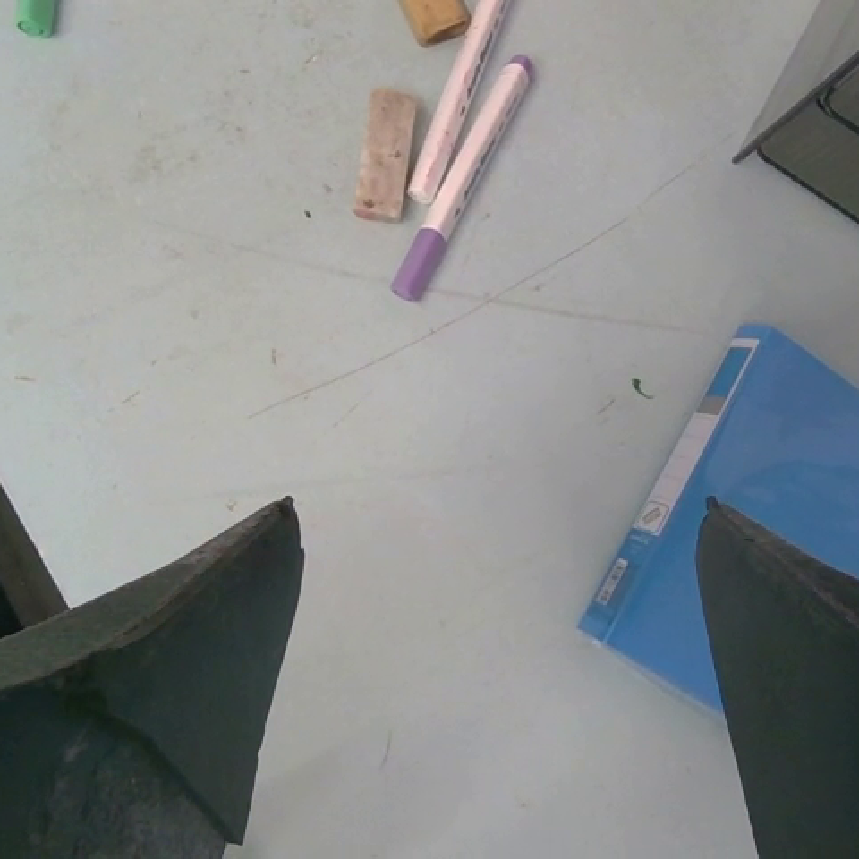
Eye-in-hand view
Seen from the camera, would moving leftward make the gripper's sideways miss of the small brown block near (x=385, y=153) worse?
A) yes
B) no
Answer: B
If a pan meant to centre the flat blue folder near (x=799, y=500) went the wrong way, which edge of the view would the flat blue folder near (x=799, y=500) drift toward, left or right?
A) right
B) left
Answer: A
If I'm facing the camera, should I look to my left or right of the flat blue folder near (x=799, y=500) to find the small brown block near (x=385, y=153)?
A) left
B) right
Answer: B
